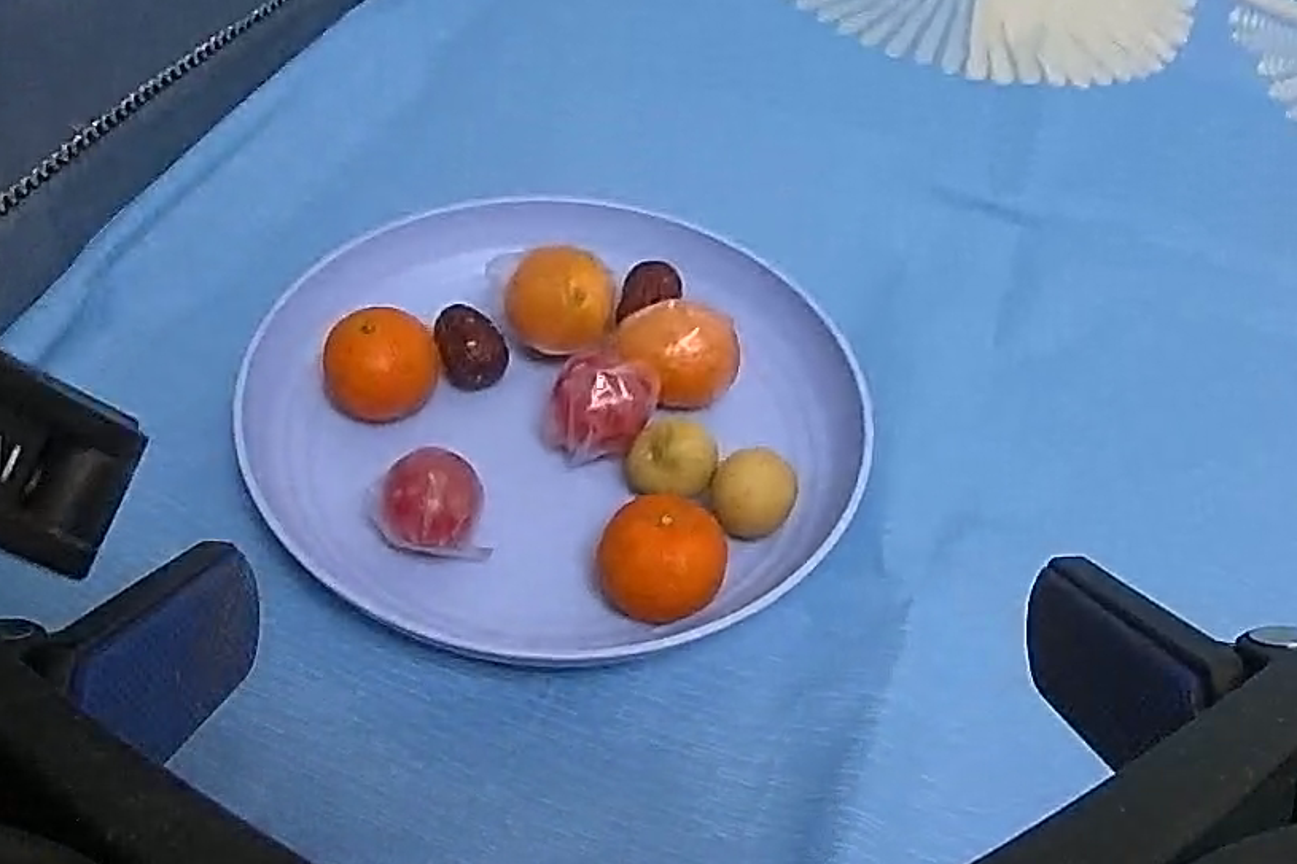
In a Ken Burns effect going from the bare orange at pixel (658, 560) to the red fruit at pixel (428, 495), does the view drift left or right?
Left
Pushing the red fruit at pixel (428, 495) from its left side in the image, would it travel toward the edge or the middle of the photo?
The middle
